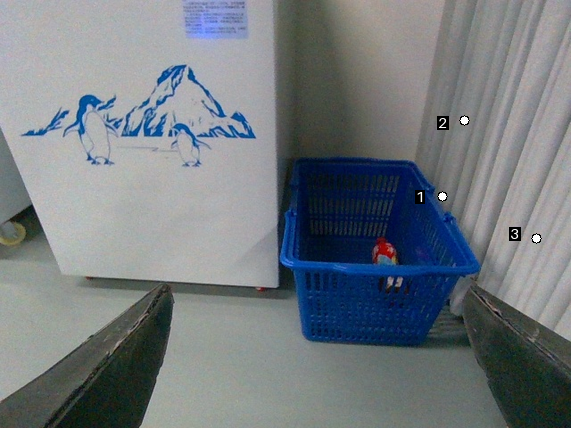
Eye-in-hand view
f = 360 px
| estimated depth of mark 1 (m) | 0.87 |
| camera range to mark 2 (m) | 0.75 |
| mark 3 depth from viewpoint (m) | 0.53 |
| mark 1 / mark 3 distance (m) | 0.35 |
